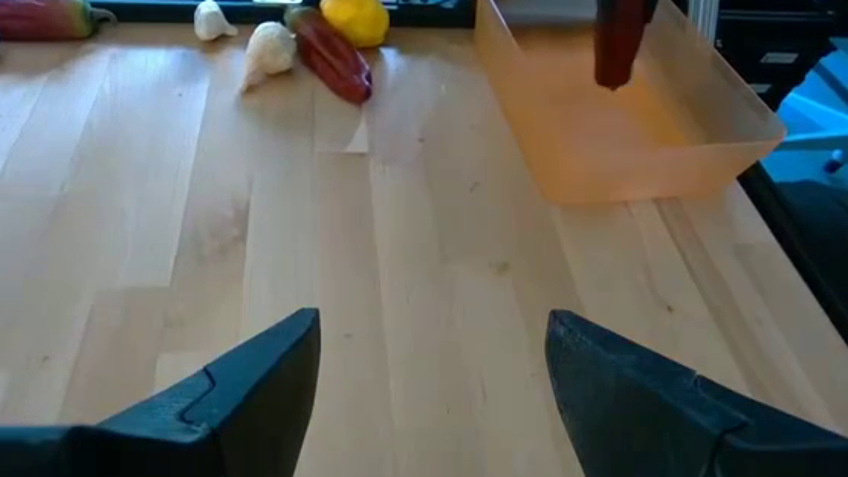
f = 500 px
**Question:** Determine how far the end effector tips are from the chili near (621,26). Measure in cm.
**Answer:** 32.8 centimeters

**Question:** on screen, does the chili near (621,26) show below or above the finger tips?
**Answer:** above

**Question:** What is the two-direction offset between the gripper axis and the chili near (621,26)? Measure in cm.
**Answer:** 14.9 centimeters right; 8.0 centimeters up

